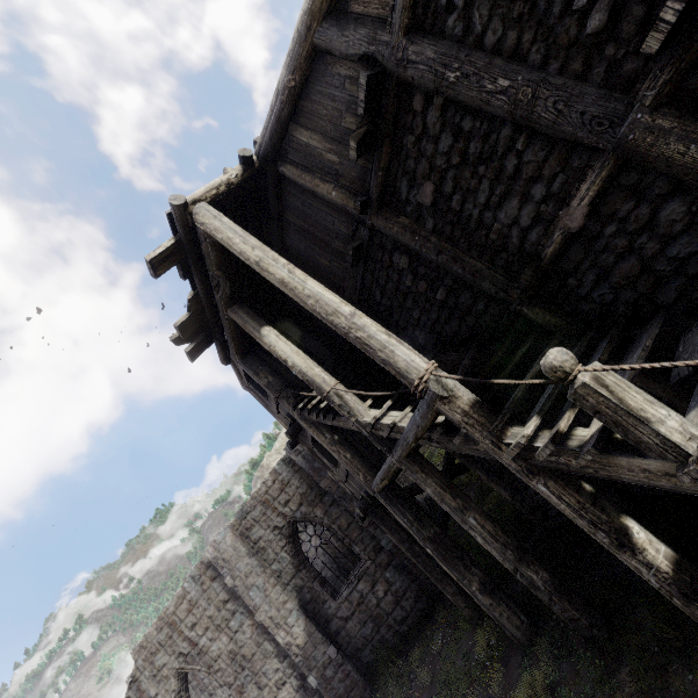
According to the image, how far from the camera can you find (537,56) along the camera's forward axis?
12.4 feet

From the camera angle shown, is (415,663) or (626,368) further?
(415,663)

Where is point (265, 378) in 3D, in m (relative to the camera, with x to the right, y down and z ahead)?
(-2.21, 0.75, 9.71)

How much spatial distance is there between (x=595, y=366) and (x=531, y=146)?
8.92 ft

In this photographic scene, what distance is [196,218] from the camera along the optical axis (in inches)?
256

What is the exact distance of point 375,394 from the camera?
19.8 feet

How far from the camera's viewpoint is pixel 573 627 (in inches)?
221

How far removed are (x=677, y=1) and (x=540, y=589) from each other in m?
6.85

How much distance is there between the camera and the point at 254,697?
525 inches

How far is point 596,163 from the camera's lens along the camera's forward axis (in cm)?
394

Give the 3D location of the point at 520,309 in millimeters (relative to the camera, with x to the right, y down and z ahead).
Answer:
(2558, -597, 5597)

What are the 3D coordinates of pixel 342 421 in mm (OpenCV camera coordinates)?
(-153, 1443, 7531)

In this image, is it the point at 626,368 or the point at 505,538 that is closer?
the point at 626,368

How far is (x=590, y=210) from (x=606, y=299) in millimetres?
1209

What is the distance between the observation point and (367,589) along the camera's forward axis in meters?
13.5

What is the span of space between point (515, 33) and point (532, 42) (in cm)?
21

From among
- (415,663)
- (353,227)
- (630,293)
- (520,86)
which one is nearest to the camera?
(520,86)

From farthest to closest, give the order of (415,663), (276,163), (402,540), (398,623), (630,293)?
(398,623), (415,663), (402,540), (276,163), (630,293)

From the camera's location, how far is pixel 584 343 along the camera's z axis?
4.76m

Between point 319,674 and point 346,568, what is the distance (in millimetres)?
6428

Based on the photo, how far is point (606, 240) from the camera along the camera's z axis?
14.3ft

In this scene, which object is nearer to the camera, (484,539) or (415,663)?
(484,539)

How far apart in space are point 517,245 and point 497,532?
14.5ft
